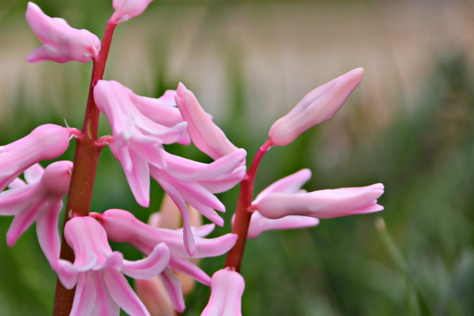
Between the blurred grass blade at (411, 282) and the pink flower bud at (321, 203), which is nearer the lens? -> the pink flower bud
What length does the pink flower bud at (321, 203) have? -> approx. 2.2 cm
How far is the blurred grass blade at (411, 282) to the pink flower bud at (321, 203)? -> approx. 6.7 cm
